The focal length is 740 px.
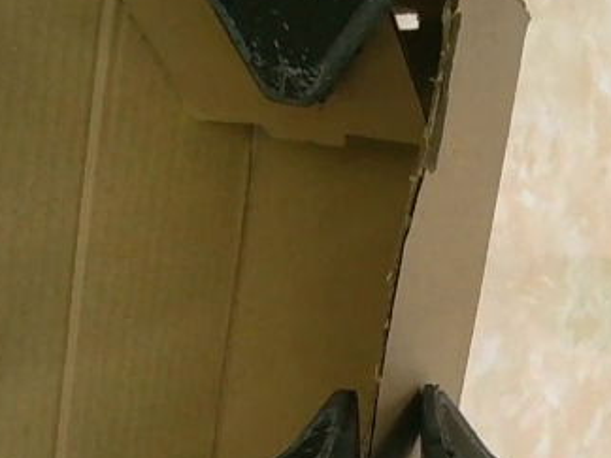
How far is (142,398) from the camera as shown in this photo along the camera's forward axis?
0.706 ft

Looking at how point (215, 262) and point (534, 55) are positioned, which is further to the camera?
point (534, 55)

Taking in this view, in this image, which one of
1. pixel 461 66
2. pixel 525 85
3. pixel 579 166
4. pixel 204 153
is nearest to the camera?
pixel 461 66

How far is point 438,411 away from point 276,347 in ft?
0.29

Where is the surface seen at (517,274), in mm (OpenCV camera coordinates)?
(99, 21, 336)

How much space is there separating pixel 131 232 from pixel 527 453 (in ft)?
0.84

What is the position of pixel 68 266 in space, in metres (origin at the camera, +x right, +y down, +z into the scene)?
(-0.060, 0.010, 0.198)

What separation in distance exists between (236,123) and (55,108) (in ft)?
0.16

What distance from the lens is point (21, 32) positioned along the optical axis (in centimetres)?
18.5

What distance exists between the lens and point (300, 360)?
20.3 centimetres

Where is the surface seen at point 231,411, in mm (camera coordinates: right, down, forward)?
(-23, 57, 230)

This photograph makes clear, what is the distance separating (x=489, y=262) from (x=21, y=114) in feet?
0.66

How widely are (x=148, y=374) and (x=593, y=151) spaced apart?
0.26 metres

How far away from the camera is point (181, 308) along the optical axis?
21.9 centimetres

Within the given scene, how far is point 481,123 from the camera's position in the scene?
5.82 inches

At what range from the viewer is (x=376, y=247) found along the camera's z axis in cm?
18.5

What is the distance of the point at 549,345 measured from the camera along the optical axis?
0.36m

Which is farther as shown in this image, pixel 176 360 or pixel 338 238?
pixel 176 360

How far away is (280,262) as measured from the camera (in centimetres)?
21.0

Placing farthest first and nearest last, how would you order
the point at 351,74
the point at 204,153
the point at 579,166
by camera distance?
the point at 579,166
the point at 204,153
the point at 351,74

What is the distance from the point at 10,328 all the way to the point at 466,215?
0.379 ft

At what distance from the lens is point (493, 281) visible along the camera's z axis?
1.063 ft

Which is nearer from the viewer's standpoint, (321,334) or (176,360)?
(321,334)
